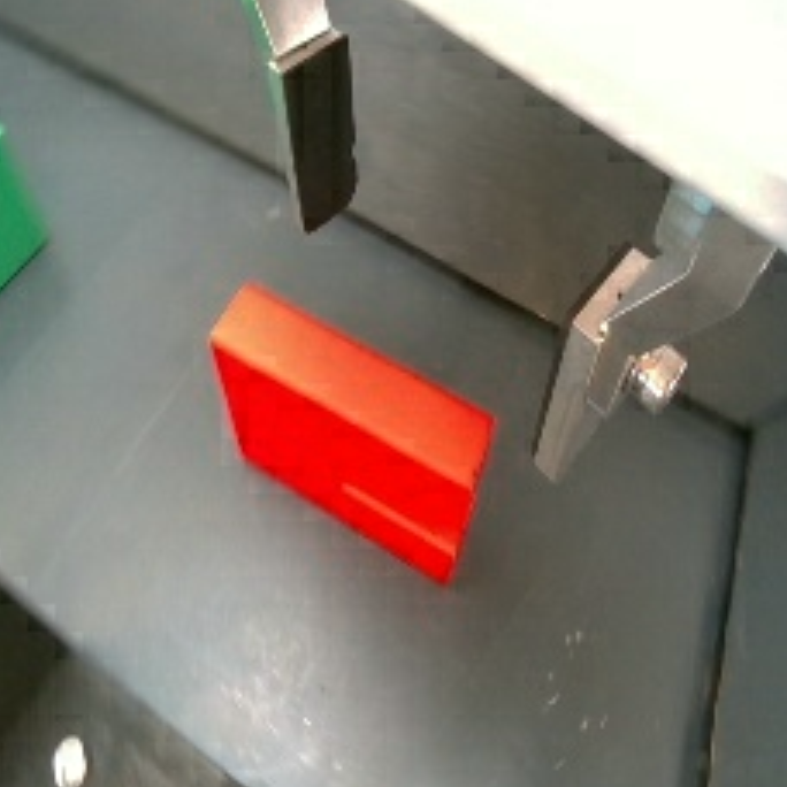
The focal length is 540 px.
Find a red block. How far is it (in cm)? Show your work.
Pixel: (377, 447)
Endpoints: (219, 362), (472, 502)
Size in the image = sqrt((472 - 219)^2 + (502 - 362)^2) = 289 px
Actual size: about 9.9 cm
Distance from the camera = focal length * actual size / size in the image = 540 * 9.9 / 289 = 18.5 cm
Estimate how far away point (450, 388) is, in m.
0.265
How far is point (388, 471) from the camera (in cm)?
18.7
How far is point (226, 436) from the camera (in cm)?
24.6
